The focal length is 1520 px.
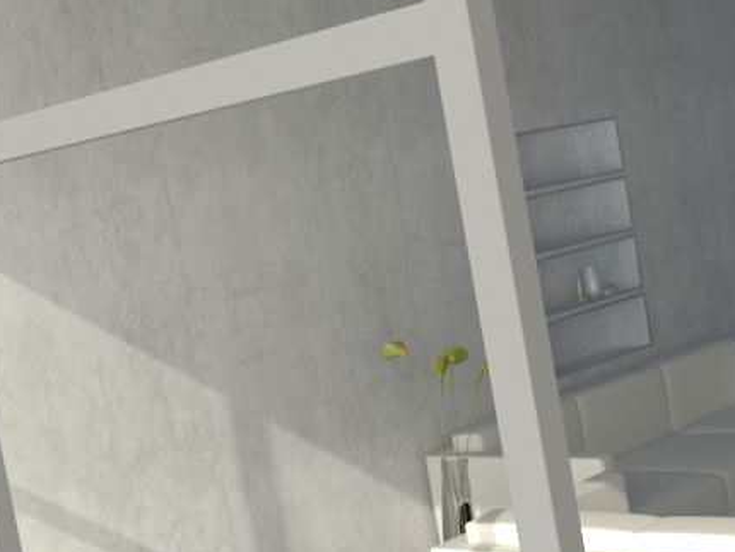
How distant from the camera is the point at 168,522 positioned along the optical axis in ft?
15.3

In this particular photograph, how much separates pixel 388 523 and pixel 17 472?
1475 millimetres

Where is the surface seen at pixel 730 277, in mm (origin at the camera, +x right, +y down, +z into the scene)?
(1666, 8, 6892)

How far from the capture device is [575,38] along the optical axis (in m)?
6.23

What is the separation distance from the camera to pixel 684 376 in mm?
6178

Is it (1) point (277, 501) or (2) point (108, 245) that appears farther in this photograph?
(1) point (277, 501)

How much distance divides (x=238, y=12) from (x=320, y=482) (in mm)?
1586

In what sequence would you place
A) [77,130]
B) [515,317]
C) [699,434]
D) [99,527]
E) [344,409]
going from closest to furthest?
[515,317] < [77,130] < [99,527] < [344,409] < [699,434]

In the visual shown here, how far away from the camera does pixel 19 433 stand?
435 cm

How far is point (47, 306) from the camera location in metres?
4.44

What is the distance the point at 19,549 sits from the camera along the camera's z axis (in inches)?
84.8

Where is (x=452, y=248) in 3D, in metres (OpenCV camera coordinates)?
(0.32, -0.10, 5.63)

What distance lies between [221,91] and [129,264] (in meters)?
3.09

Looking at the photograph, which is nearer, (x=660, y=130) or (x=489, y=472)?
(x=489, y=472)

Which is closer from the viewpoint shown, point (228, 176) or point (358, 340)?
point (228, 176)

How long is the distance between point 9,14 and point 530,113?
7.56 feet

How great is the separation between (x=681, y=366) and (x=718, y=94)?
146cm

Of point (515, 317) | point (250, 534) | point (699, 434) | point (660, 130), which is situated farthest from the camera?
point (660, 130)

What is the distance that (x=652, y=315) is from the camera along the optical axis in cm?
646

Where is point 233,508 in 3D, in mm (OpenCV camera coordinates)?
(-427, 742, 4847)

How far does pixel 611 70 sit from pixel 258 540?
2.65 metres

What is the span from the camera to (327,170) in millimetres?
5232

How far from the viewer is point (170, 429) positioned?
15.4 ft
